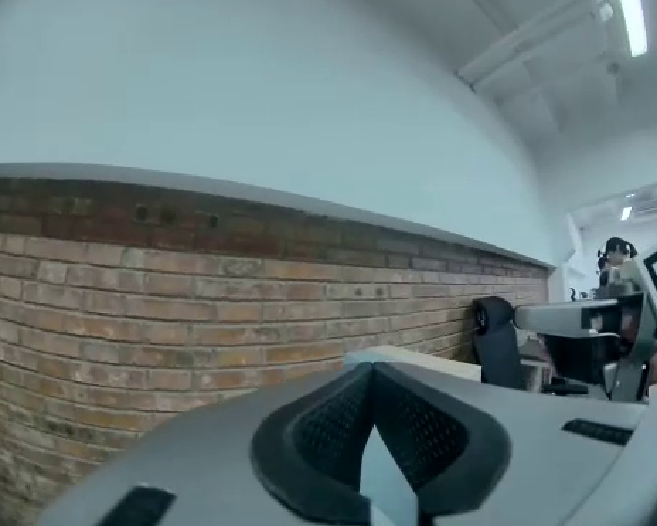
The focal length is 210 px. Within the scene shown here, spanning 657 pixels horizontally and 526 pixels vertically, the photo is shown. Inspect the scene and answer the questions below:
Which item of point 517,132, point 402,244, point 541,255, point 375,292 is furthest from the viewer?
point 517,132

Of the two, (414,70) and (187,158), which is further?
(414,70)

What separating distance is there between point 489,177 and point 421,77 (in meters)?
0.70

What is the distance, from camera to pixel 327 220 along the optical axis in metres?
0.69

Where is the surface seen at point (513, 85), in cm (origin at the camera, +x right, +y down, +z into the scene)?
(168.2, -174.2, 119.7)

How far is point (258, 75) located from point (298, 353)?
80.3 cm

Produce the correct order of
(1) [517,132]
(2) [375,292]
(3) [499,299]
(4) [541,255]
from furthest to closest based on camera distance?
(1) [517,132]
(4) [541,255]
(3) [499,299]
(2) [375,292]

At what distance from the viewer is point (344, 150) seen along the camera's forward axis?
57.9cm

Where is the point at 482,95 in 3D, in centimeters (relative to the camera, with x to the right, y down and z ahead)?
(128.9, -150.8, 127.6)

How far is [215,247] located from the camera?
21.62 inches

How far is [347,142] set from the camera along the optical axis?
587 millimetres

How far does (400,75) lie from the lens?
0.77 m

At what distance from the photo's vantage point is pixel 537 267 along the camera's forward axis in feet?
5.06

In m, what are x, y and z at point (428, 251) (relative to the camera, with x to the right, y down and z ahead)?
(0.430, -0.049, 0.857)

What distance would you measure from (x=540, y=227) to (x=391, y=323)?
1.94 meters

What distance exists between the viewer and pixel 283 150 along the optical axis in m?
0.51

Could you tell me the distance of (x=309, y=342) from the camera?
60.6 centimetres

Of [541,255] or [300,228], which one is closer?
[300,228]

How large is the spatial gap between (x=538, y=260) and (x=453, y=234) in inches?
51.44

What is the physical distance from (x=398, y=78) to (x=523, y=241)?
130.5 centimetres

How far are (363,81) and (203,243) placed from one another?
2.585 ft

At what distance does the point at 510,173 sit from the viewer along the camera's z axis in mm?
1197

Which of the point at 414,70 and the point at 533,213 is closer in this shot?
the point at 414,70
